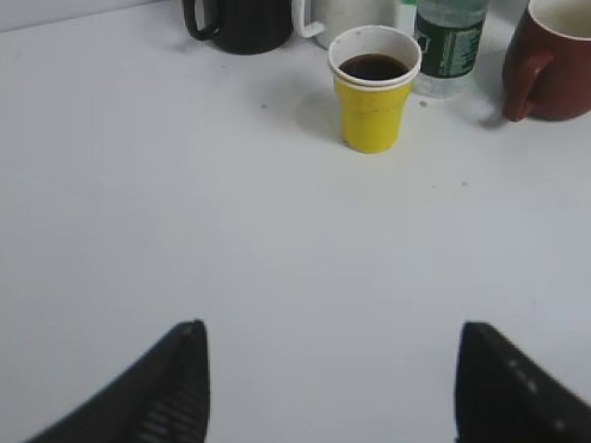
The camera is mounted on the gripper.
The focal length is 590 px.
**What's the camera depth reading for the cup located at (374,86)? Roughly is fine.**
Roughly 43 centimeters.

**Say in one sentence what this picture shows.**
Several mugs and other drink containers stand at the far side of a white surface, seen from above a robot gripper.

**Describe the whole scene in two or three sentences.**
A mostly empty white surface has a group of drink containers along its far edge: a black mug, a white mug, a yellow and white cup holding dark liquid, a clear container and a dark red mug. Two dark, blurry gripper fingers show at the bottom of the view.

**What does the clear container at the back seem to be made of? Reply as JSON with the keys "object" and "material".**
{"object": "clear container", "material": "clear plastic or glass"}

